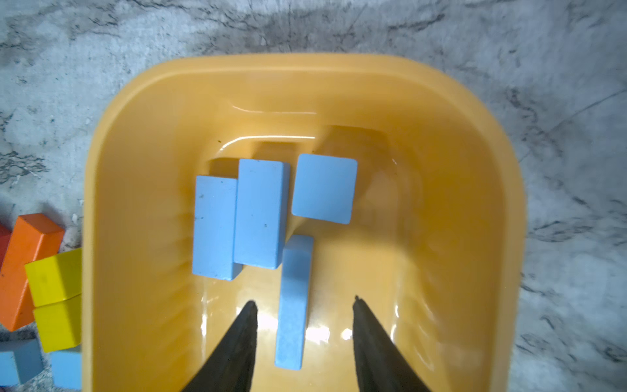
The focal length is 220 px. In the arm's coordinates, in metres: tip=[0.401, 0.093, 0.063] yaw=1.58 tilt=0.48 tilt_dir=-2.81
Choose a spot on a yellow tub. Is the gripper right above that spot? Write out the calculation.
Yellow tub: at (425, 253)
Spot straight below the gripper: (318, 274)
Gap right in the image ≈ 0.059 m
Gap up in the image ≈ 0.019 m
Image right, in the arm's axes = (cos(yaw), sin(yaw)) = (cos(1.58), sin(1.58)) = (-0.009, 1.000)
Image up, in the arm's axes = (-sin(yaw), cos(yaw)) = (-1.000, -0.009)
Move = gap right × image right + gap up × image up = 0.059 × (-0.009, 1.000) + 0.019 × (-1.000, -0.009) = (-0.020, 0.059) m
New position = tip + move = (0.401, 0.093) + (-0.020, 0.059) = (0.381, 0.152) m
Distance to move = √((-0.020)² + 0.059²) = 0.062 m
Lined up (within 0.02 m)? 0.062 ≥ 0.02, so no
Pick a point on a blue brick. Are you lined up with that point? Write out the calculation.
Blue brick: at (299, 247)
Spot straight below the gripper: (318, 274)
Gap right in the image ≈ -0.008 m
Gap up in the image ≈ 0.022 m
Image right, in the arm's axes = (cos(yaw), sin(yaw)) = (cos(1.58), sin(1.58)) = (-0.009, 1.000)
Image up, in the arm's axes = (-sin(yaw), cos(yaw)) = (-1.000, -0.009)
Move = gap right × image right + gap up × image up = -0.008 × (-0.009, 1.000) + 0.022 × (-1.000, -0.009) = (-0.022, -0.008) m
New position = tip + move = (0.401, 0.093) + (-0.022, -0.008) = (0.379, 0.085) m
Distance to move = √((-0.022)² + (-0.008)²) = 0.023 m
Lined up (within 0.02 m)? 0.023 ≥ 0.02, so no
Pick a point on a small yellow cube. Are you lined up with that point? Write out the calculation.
Small yellow cube: at (53, 274)
Spot straight below the gripper: (318, 274)
Gap right in the image ≈ -0.181 m
Gap up in the image ≈ -0.005 m
Image right, in the arm's axes = (cos(yaw), sin(yaw)) = (cos(1.58), sin(1.58)) = (-0.009, 1.000)
Image up, in the arm's axes = (-sin(yaw), cos(yaw)) = (-1.000, -0.009)
Move = gap right × image right + gap up × image up = -0.181 × (-0.009, 1.000) + (-0.005) × (-1.000, -0.009) = (0.007, -0.181) m
New position = tip + move = (0.401, 0.093) + (0.007, -0.181) = (0.408, -0.088) m
Distance to move = √(0.007² + (-0.181)²) = 0.181 m
Lined up (within 0.02 m)? 0.181 ≥ 0.02, so no
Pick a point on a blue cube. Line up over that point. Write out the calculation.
Blue cube: at (325, 174)
Spot straight below the gripper: (318, 274)
Gap right in the image ≈ 0.007 m
Gap up in the image ≈ 0.058 m
Image right, in the arm's axes = (cos(yaw), sin(yaw)) = (cos(1.58), sin(1.58)) = (-0.009, 1.000)
Image up, in the arm's axes = (-sin(yaw), cos(yaw)) = (-1.000, -0.009)
Move = gap right × image right + gap up × image up = 0.007 × (-0.009, 1.000) + 0.058 × (-1.000, -0.009) = (-0.058, 0.006) m
New position = tip + move = (0.401, 0.093) + (-0.058, 0.006) = (0.343, 0.099) m
Distance to move = √((-0.058)² + 0.006²) = 0.058 m
Lined up before moving (within 0.02 m)? 0.058 ≥ 0.02, so no
